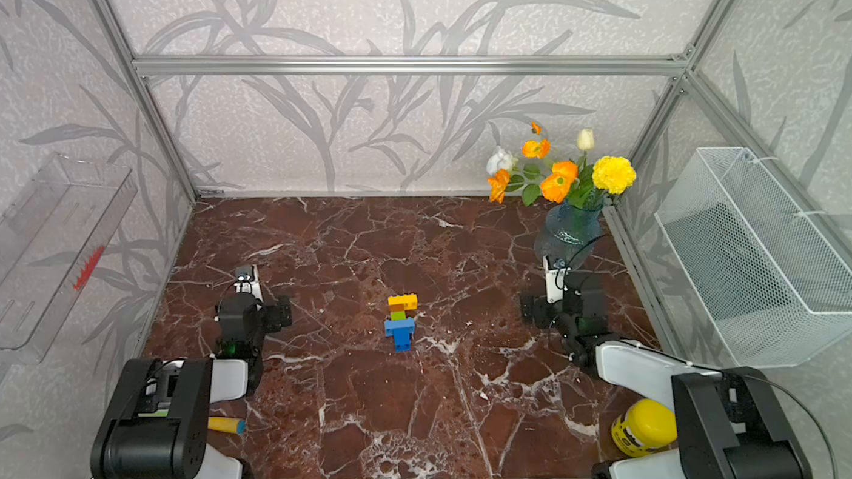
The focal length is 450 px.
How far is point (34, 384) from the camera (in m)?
0.729
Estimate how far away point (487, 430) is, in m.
0.840
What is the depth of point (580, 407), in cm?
87.0
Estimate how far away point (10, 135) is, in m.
0.681
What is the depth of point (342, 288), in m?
1.046
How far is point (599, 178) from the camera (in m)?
0.833
